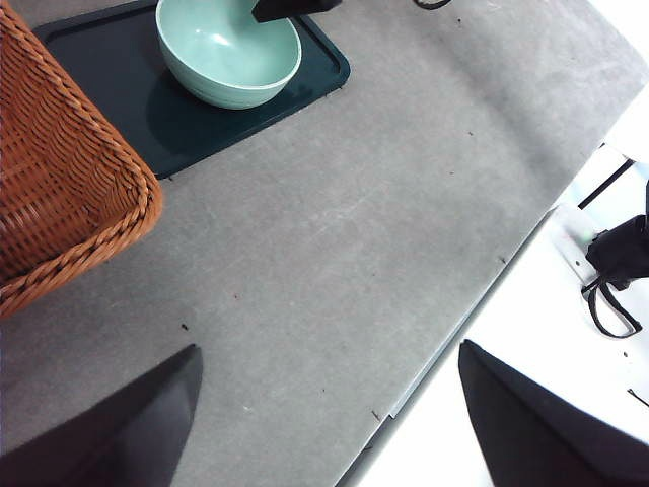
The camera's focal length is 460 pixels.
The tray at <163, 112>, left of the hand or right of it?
left
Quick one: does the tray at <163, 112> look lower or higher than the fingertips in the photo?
higher
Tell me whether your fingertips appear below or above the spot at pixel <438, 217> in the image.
below
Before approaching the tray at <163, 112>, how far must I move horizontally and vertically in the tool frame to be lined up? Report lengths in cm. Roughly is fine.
left: 15 centimetres, up: 4 centimetres
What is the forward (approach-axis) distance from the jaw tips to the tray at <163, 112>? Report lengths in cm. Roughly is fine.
31 centimetres
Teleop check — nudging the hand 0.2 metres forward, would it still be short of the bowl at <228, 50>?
yes
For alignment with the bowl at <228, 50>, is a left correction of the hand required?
yes
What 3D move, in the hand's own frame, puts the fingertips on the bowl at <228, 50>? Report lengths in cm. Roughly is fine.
left: 10 centimetres, up: 9 centimetres, forward: 38 centimetres
